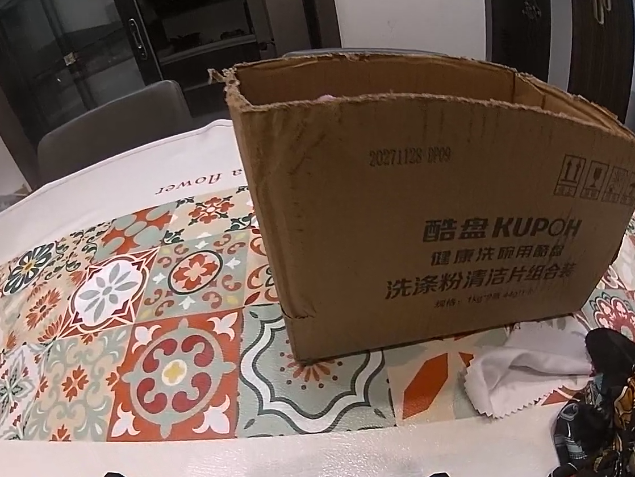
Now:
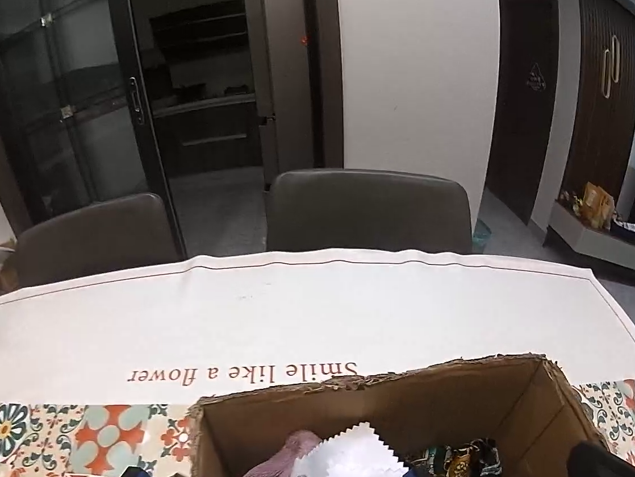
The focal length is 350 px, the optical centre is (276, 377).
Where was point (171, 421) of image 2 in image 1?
[198, 203]
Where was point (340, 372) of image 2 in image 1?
hidden
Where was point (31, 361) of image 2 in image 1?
[58, 217]
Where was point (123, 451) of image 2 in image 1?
[150, 231]
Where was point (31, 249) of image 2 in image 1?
[53, 148]
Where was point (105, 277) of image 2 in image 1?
[125, 153]
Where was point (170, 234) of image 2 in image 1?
[187, 111]
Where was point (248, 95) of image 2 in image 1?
[244, 36]
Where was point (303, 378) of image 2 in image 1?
hidden
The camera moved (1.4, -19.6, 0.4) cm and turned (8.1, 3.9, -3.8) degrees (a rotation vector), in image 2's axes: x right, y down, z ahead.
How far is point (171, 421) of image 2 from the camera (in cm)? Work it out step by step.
In image 1: (198, 203)
Lens distortion: too large to triangulate
Estimated depth ~ 36.4 cm
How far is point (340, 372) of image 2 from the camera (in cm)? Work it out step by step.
In image 1: hidden, so can't triangulate
Estimated depth ~ 38.9 cm
